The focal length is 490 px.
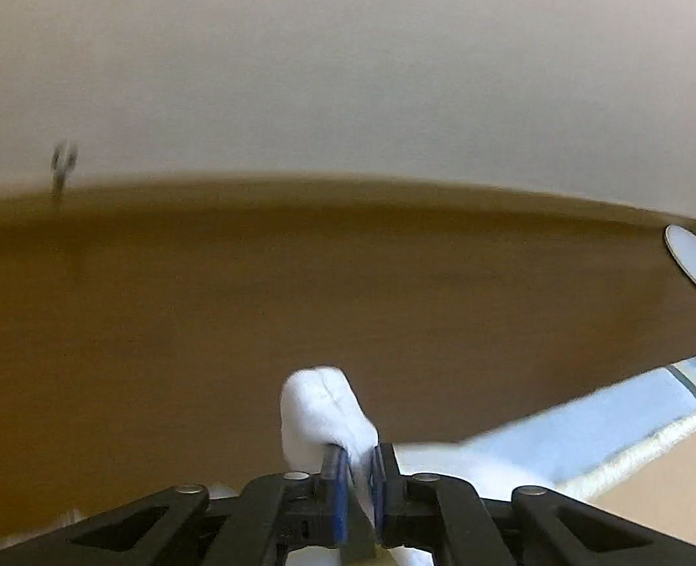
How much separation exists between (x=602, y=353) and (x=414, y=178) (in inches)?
24.06

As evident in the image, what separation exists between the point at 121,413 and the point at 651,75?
1535mm

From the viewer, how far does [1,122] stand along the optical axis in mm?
701

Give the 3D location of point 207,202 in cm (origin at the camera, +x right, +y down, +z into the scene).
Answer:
(-28.8, -16.9, 97.4)

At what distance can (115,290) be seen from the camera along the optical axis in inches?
30.07

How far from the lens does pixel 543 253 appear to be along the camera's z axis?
1206 millimetres

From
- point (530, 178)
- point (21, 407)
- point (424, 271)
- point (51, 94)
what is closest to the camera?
point (21, 407)

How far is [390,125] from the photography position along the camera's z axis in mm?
1047

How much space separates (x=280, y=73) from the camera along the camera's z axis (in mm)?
874

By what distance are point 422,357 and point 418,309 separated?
11.3cm

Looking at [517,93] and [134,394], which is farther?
[517,93]

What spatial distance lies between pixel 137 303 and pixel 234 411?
0.253m

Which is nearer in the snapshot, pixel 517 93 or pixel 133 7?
pixel 133 7

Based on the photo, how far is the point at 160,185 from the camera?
94.2 centimetres

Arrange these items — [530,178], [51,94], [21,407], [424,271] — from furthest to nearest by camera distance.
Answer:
[530,178] → [424,271] → [51,94] → [21,407]

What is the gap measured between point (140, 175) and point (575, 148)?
1.135m

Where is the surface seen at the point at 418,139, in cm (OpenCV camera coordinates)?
(15.9, -33.4, 109.4)

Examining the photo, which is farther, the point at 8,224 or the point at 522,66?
the point at 522,66

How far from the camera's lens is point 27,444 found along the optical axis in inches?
21.45

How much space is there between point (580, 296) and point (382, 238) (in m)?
0.524

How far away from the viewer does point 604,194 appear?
145.6 cm

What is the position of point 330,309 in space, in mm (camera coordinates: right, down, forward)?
(-32, 46, 873)

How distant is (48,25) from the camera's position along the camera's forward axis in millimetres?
624
